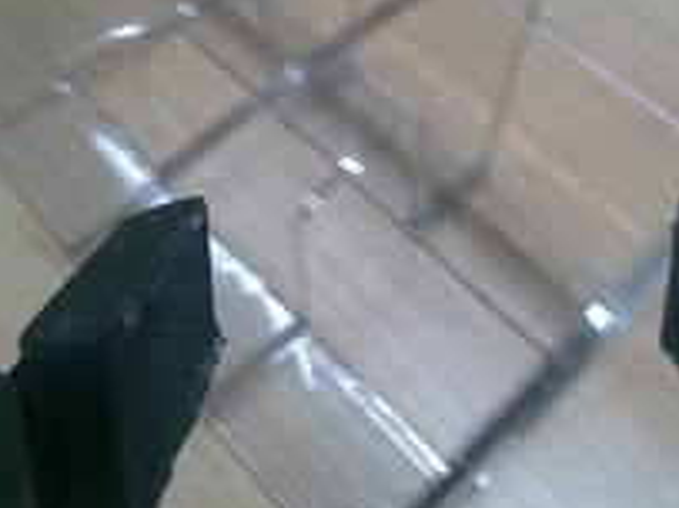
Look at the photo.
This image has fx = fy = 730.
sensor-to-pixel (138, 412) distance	0.076 metres
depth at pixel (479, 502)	0.235 metres
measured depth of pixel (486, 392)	0.251 metres
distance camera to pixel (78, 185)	0.293 metres
